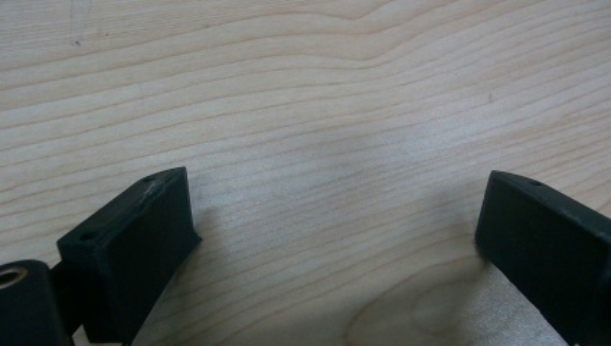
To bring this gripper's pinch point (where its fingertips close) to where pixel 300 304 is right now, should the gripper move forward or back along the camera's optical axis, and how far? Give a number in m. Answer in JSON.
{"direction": "back", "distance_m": 0.023}

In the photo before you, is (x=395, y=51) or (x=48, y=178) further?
(x=395, y=51)

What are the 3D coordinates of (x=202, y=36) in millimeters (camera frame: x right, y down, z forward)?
(-45, -60, 137)

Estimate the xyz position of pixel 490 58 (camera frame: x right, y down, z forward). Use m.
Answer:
(0.078, -0.048, 0.131)

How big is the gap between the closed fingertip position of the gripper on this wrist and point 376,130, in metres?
0.029

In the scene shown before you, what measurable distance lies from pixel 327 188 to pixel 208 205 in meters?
0.040

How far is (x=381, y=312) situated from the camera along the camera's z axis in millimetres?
90

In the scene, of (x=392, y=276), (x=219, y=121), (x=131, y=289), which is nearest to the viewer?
(x=131, y=289)

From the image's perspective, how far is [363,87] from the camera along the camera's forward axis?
124mm

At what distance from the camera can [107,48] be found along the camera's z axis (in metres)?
0.134

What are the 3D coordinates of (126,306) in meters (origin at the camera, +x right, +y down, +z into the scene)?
(-0.035, 0.026, 0.060)

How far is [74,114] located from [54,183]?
2.9 cm

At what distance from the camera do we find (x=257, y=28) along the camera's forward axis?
13.9cm

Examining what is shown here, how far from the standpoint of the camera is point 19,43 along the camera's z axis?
135mm

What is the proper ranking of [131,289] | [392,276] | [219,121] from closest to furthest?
1. [131,289]
2. [392,276]
3. [219,121]

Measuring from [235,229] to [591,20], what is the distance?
7.03 inches

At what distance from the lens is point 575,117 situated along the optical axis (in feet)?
0.387

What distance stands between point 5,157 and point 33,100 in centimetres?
2.6

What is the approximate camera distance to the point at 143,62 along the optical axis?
13.0cm

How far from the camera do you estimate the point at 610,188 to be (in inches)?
4.16

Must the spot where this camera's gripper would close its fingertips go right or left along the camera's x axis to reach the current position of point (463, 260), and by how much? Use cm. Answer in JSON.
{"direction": "right", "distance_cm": 3.9}

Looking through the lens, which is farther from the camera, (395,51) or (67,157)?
(395,51)

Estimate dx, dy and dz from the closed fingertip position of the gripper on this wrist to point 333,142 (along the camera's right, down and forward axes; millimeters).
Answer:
(1, -19, 0)

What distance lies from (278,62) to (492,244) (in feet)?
0.332

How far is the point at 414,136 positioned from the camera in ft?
0.376

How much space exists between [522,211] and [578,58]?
0.107 m
